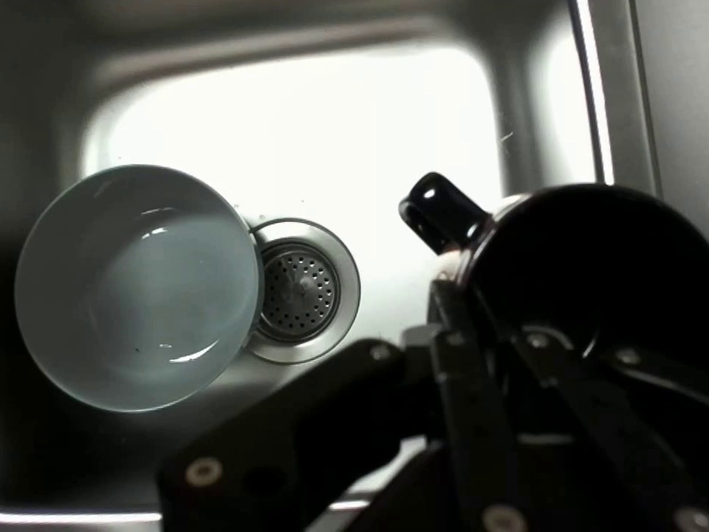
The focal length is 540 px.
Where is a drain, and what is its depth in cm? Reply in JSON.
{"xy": [298, 290], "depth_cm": 44.5}
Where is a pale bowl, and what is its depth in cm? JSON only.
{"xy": [139, 295], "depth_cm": 45.3}
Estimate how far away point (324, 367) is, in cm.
11.5
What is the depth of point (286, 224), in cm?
44.9
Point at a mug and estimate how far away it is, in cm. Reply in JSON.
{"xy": [606, 274], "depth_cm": 19.4}
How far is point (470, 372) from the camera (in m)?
0.11
